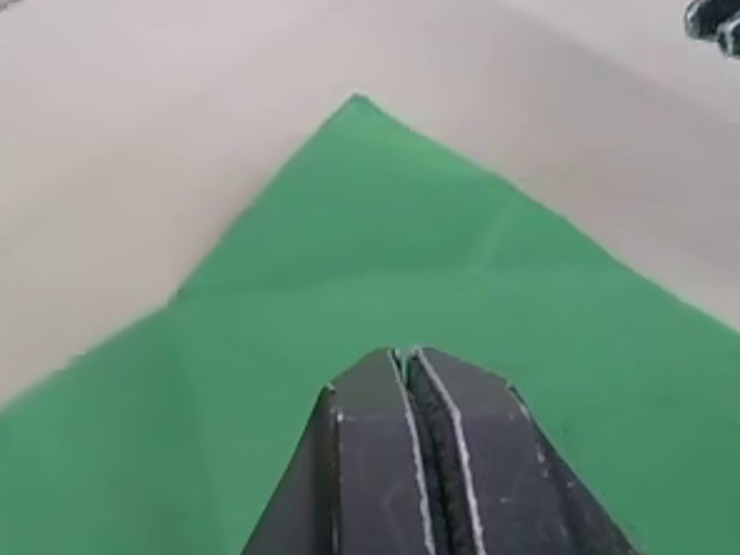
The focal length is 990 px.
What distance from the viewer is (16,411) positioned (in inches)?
6.34

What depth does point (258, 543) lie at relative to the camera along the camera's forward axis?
2.73 inches

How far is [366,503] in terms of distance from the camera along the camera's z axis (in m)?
0.066

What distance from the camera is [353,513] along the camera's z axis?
0.065m

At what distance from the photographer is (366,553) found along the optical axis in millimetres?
63

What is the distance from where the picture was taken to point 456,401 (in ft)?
0.251

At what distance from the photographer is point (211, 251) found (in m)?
0.208

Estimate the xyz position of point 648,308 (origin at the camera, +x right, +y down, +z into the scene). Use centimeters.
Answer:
(6.5, 0.8, 23.3)

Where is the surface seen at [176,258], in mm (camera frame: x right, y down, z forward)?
(-40, -4, 204)

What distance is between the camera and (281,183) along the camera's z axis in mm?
233

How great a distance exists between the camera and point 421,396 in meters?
0.080
